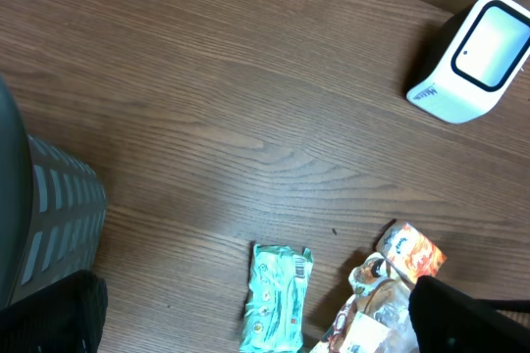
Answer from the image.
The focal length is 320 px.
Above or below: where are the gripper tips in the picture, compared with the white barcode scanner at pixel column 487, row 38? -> below
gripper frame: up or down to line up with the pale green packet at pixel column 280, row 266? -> down
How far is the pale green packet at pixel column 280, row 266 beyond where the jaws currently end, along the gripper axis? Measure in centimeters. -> 21.5
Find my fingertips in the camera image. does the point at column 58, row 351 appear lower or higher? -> lower
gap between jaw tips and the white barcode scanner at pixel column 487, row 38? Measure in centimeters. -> 41.9
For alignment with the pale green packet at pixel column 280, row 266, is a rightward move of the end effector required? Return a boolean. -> true
